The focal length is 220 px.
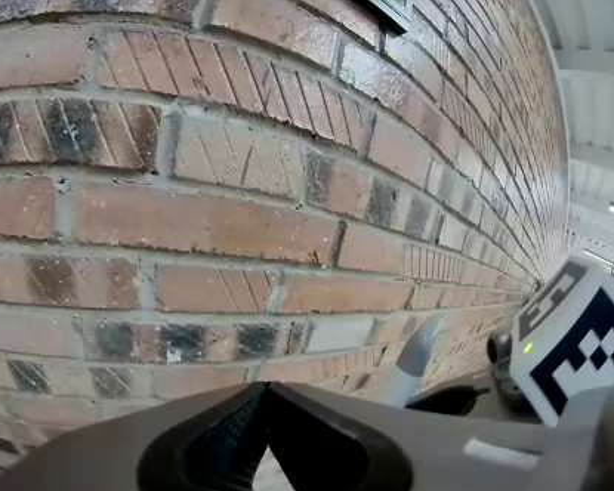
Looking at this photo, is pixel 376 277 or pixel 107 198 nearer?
pixel 107 198

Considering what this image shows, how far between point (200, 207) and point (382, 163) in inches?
7.72

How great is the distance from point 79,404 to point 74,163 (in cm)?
25.7

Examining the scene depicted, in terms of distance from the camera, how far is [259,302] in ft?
0.705

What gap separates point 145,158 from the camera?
134mm

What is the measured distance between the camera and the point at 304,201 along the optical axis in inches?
8.31

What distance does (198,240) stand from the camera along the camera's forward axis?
0.169m

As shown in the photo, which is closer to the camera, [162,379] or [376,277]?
[162,379]

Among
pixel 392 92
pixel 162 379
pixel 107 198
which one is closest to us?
pixel 107 198

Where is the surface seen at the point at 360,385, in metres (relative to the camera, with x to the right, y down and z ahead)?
(0.111, 0.261, 0.378)

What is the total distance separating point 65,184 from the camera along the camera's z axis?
0.104 meters

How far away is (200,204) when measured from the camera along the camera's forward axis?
16.4cm

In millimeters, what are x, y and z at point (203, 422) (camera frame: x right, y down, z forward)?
(-31, 56, 52)

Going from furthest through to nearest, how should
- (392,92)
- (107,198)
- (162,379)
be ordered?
(392,92)
(162,379)
(107,198)

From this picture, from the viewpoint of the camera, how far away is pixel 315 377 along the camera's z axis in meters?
0.300

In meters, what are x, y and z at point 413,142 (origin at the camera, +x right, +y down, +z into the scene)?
(0.133, -0.127, 0.266)

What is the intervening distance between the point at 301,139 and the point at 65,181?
192 mm

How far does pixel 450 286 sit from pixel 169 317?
1.651 feet

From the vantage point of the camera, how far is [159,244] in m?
0.153

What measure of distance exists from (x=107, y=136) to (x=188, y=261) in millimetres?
116

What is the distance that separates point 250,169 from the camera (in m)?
0.178

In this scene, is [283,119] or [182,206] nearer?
[182,206]

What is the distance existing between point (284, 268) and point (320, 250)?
42 millimetres
